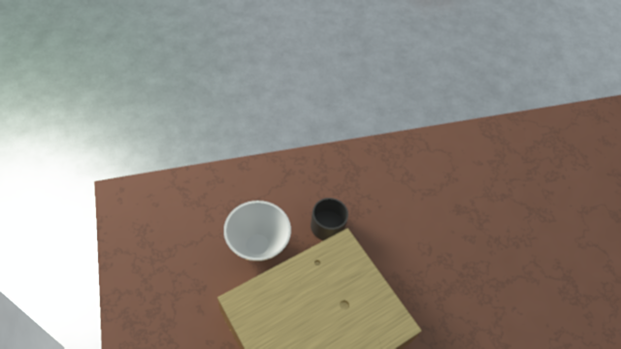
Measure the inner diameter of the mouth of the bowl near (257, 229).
8.2 centimeters
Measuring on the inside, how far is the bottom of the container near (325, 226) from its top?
3.3 centimeters
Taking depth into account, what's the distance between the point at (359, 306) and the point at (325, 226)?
14.4 centimeters
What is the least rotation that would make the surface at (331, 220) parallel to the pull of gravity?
90°
